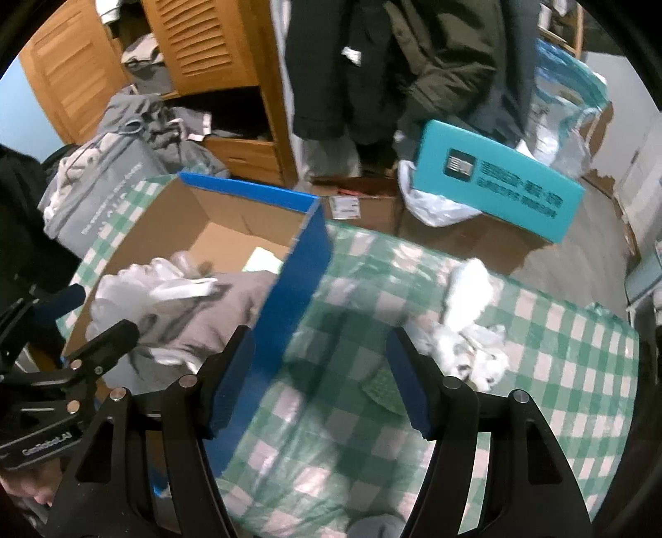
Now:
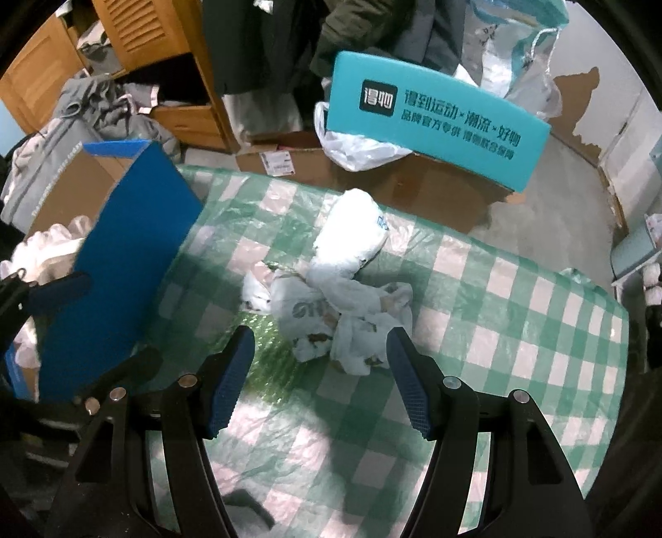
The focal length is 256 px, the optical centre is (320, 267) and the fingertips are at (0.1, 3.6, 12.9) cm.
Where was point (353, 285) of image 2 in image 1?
[480, 329]
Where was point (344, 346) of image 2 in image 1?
[477, 372]
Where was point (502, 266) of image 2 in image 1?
[555, 308]
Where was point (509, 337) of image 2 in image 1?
[558, 358]
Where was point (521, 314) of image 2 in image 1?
[566, 342]
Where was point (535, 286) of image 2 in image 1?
[574, 321]
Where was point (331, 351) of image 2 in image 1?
[470, 375]
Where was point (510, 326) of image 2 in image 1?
[559, 351]
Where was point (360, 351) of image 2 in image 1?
[485, 374]
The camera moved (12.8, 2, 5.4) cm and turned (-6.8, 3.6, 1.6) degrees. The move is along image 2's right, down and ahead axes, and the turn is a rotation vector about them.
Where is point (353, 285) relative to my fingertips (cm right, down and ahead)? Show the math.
Match in image 1: (480, 329)
Lens distortion: too large to triangulate
Depth ≈ 17.7 cm
Right of the camera = (x - centre x) * depth / focal length = (353 - 320) * 17.7 / 256 = 2.3 cm
Down from the camera = (y - centre y) * depth / focal length = (285 - 267) * 17.7 / 256 = 1.2 cm
From the fingertips = (right, down, depth) - fingertips = (2.3, 1.2, 17.7) - (0.1, 3.6, 12.9) = (2.2, -2.4, 4.8) cm
Between the fingers? no
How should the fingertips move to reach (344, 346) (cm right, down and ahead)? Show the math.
Match in image 1: (477, 372)
Lens distortion: too large to triangulate
Depth ≈ 16.7 cm
Right of the camera ≈ 1.6 cm
Down from the camera ≈ 5.3 cm
From the fingertips = (right, down, depth) - fingertips = (1.6, 5.3, 16.7) - (0.1, 3.6, 12.9) = (1.5, 1.7, 3.8) cm
Between the fingers? no
